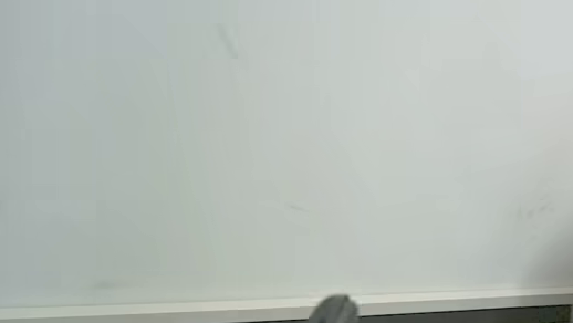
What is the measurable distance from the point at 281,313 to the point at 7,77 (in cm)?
35.5

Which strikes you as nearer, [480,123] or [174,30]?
[174,30]

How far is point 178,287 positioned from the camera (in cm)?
66.1

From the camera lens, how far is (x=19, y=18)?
0.51 m

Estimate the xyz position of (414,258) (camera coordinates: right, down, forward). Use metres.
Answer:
(0.156, 0.119, 0.671)

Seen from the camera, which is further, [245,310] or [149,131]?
[245,310]

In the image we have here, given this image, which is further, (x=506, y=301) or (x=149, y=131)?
(x=506, y=301)

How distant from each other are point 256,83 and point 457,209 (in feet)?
0.90

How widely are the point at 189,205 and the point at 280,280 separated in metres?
0.14

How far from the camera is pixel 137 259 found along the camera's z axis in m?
0.64

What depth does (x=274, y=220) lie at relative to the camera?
626 mm

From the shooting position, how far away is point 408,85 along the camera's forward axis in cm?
55.6

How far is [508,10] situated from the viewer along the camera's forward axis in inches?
20.64

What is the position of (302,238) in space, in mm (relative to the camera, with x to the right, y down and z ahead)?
(17, 87, 639)

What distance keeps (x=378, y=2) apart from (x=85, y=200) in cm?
33.7

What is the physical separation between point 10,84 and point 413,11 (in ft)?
1.13

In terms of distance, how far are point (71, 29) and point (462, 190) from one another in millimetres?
404

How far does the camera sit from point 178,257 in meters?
0.64

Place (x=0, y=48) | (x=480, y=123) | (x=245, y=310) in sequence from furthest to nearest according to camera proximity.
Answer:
(x=245, y=310) → (x=480, y=123) → (x=0, y=48)

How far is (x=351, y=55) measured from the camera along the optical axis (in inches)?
21.24

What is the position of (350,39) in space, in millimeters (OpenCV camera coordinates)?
(60, -112, 533)

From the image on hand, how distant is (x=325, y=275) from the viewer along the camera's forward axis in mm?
674

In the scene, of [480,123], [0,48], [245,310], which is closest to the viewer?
[0,48]
